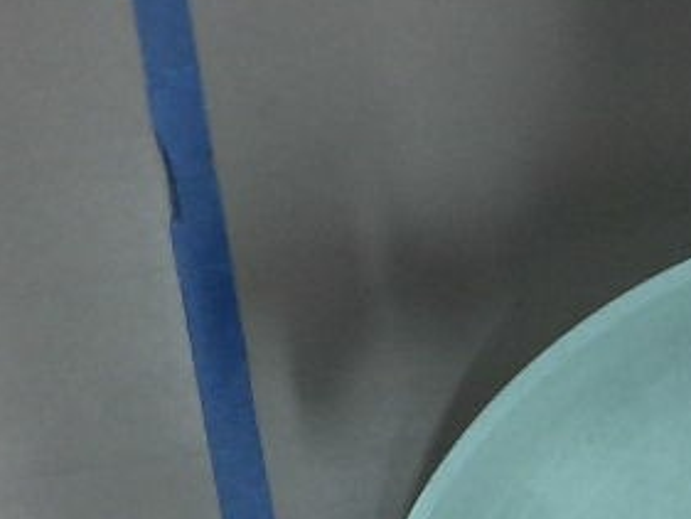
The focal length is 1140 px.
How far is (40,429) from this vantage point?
0.222 meters

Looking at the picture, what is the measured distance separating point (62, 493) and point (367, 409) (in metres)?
0.062

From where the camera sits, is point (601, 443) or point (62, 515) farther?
point (62, 515)

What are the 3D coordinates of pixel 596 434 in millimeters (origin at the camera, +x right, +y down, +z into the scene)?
(45, 31, 202)

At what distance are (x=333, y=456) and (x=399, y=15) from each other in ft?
0.271

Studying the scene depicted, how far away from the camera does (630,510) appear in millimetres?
207

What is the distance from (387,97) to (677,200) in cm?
5.5

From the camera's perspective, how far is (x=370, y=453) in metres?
0.215

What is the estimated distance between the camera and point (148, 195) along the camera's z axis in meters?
0.212

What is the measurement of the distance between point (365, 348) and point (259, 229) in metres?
0.029

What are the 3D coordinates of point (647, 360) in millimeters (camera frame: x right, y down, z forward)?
(52, 17, 194)

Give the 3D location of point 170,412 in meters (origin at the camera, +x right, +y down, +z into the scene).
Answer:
(-0.033, 0.029, 0.218)

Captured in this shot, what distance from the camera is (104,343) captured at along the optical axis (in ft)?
0.714

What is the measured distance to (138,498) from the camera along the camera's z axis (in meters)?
0.222

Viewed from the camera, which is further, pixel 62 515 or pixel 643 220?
pixel 62 515

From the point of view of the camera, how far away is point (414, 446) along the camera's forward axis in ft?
0.700

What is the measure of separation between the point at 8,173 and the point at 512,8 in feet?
0.318

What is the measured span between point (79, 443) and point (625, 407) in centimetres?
10.3

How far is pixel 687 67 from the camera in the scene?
196 mm

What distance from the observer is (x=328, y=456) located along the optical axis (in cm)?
21.6
